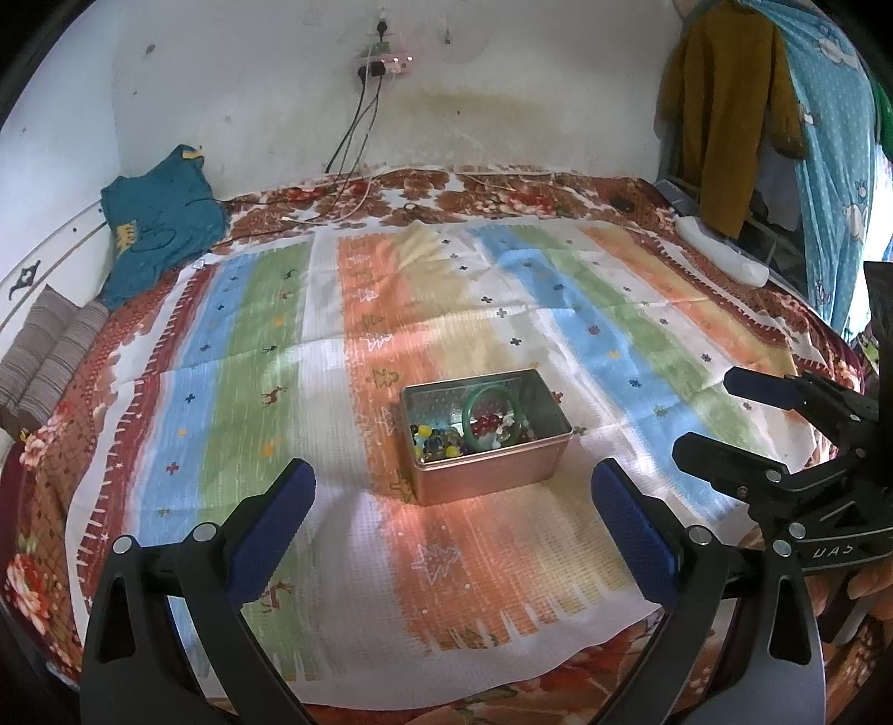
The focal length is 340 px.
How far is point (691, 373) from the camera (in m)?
0.45
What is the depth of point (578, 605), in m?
0.21
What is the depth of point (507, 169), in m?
1.05
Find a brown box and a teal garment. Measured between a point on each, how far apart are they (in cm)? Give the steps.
Brown box: pixel (441, 482), depth ≈ 27.3 cm
Teal garment: pixel (174, 230), depth ≈ 63.6 cm
Gap in the image plane ≈ 86.5 cm
Depth gap = 63.6 - 27.3 = 36.3 cm
Straight-line distance = √(gap in the image plane² + depth gap²) = √(86.5² + 36.3²) = 93.8 cm
